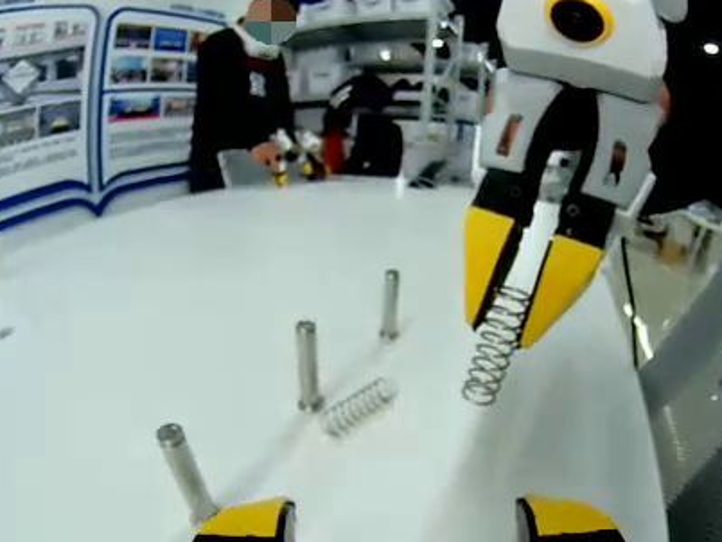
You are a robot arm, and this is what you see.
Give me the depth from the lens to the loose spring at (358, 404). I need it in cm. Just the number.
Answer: 22.3
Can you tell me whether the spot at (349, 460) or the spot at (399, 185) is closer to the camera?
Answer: spot at (349, 460)
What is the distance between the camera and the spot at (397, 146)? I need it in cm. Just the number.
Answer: 229.6
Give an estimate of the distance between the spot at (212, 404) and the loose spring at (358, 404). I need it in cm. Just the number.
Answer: 9.7
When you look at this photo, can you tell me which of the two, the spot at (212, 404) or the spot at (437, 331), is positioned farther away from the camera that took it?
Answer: spot at (437, 331)
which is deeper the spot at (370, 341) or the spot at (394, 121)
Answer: spot at (394, 121)
